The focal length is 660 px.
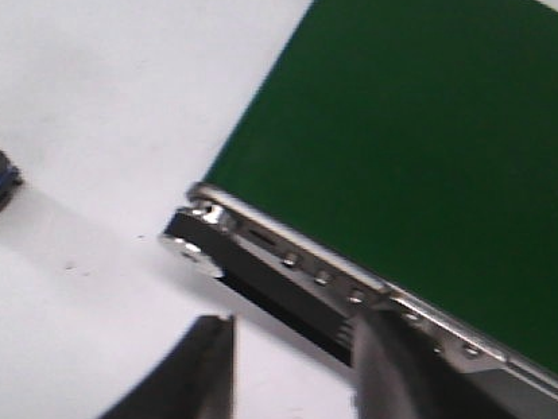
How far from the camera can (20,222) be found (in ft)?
0.997

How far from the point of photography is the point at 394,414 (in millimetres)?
99

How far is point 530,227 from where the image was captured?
0.851ft

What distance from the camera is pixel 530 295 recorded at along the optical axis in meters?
0.250

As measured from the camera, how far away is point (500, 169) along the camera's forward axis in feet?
0.872

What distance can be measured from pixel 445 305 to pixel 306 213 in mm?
62

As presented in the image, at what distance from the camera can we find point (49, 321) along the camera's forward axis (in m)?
0.292

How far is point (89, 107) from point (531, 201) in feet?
0.685

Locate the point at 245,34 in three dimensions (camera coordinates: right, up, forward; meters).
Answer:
(-0.017, 0.093, 0.349)

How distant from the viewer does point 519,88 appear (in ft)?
0.912

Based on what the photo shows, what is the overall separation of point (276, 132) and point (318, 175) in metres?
0.024

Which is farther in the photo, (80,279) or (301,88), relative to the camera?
(80,279)

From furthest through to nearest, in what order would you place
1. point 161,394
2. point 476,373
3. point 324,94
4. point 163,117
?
1. point 163,117
2. point 476,373
3. point 324,94
4. point 161,394

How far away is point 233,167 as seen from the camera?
0.823 ft

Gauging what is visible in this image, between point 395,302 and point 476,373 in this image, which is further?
point 476,373

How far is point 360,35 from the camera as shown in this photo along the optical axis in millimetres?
277

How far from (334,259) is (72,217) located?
0.133 meters

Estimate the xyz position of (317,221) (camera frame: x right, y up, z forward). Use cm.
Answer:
(1.4, -0.5, 24.8)

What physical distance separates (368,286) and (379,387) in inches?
5.31

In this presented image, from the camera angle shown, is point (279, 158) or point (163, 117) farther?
point (163, 117)

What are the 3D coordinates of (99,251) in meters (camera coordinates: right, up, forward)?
(-0.082, -0.019, 0.304)

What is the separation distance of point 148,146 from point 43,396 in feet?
0.400

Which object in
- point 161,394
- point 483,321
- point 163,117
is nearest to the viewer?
point 161,394
